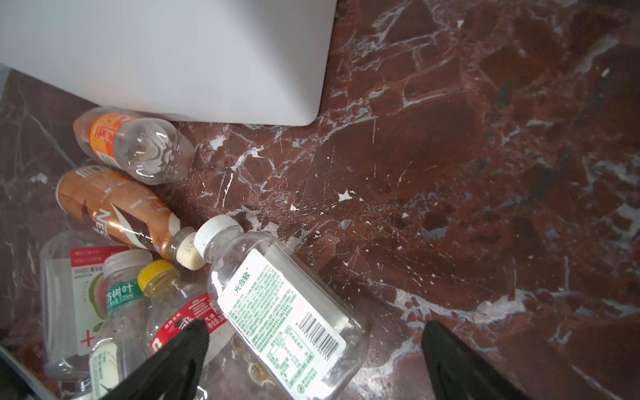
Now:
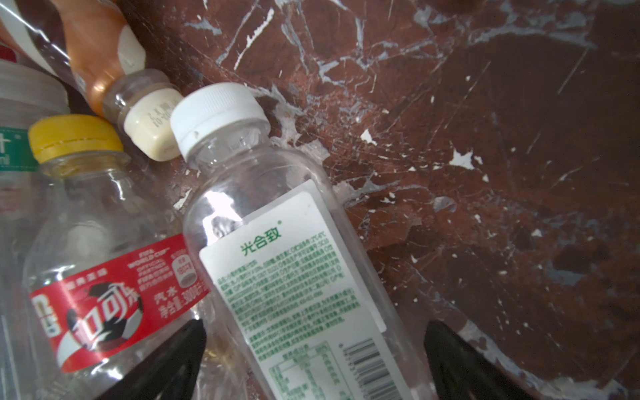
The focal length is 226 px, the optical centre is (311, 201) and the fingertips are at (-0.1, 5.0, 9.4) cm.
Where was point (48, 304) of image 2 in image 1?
[159, 339]
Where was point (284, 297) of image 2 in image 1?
[262, 308]
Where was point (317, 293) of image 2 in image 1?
[276, 298]
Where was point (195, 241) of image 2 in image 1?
[213, 296]
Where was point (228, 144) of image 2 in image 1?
[220, 242]
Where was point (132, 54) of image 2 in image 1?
[174, 225]
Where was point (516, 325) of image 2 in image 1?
[428, 278]
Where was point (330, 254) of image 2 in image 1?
[274, 274]
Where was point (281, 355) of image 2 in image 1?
[270, 344]
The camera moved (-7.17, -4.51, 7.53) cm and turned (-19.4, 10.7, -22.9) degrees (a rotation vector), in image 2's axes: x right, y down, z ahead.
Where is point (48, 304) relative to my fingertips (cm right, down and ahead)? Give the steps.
In image 1: (159, 339)
Lens distortion: small, but non-square pixels can throw off triangulation
Depth by eye ~ 7.8 cm
Right of the camera ~ -9.2 cm
Down from the camera ~ 3.3 cm
From the fingertips = (right, down, depth) - fingertips = (-9.2, 3.3, 7.8) - (-0.1, 5.0, 9.4) = (-9.1, -1.7, -1.6) cm
Is that point where the fingertips would close? no
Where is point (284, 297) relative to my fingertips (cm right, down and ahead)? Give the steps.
In image 1: (262, 308)
Lens distortion: small
With the camera's turn undone = (262, 308) rotated by (19.4, -10.7, 22.9) degrees = (199, 196)
Parallax in y = 196 - 297 = -101 px
Pixels from centre = 196 - 201 = -5 px
Depth = (focal length * move down - pixels from centre * move ahead) / parallax = (226 * (-4.51) - (-5) * 7.53) / (-101) = (-1019.26 - (-37.65)) / (-101) = -981.61 / (-101) = 9.7 cm
Right of the camera ~ -1.2 cm
Down from the camera ~ 3.8 cm
From the fingertips = (right, down, depth) - fingertips = (-1.2, 3.8, 9.7) - (-0.1, 5.0, 9.4) = (-1.1, -1.2, 0.3) cm
Is that point where the fingertips would close? maybe
